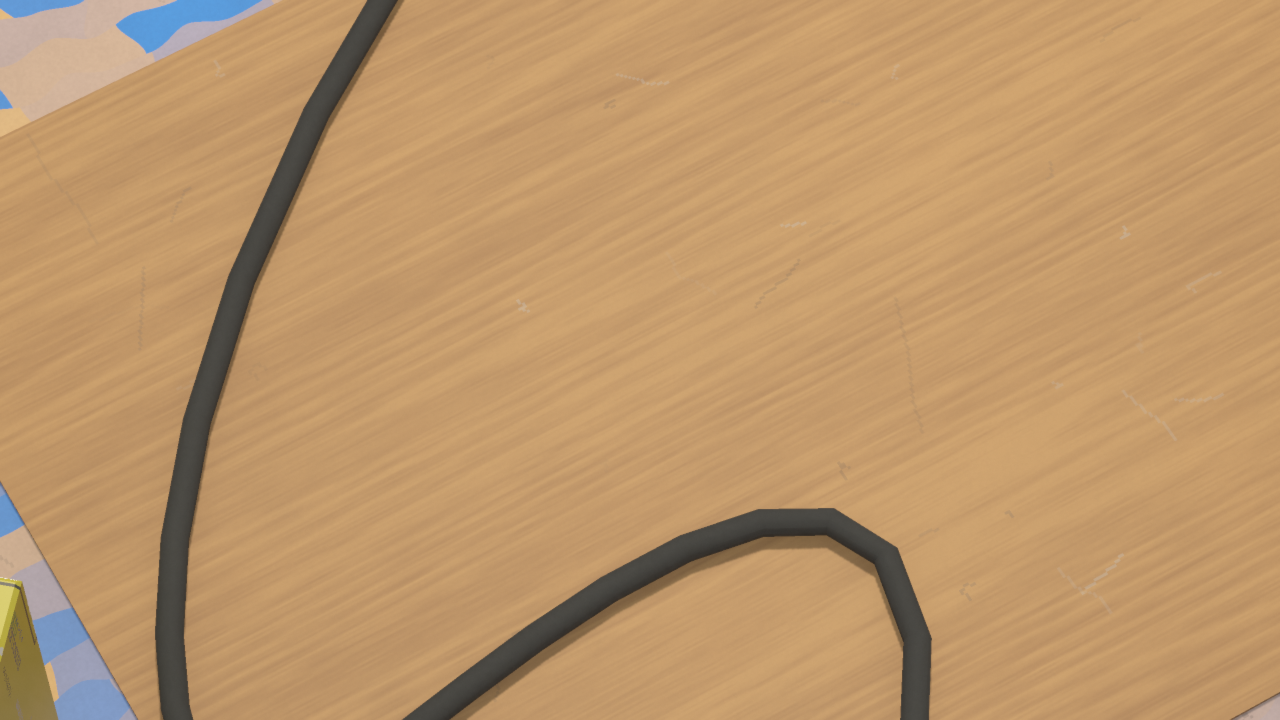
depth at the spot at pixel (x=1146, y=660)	33.2 in
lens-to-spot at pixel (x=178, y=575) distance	33.3 in
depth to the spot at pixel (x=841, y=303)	34.5 in
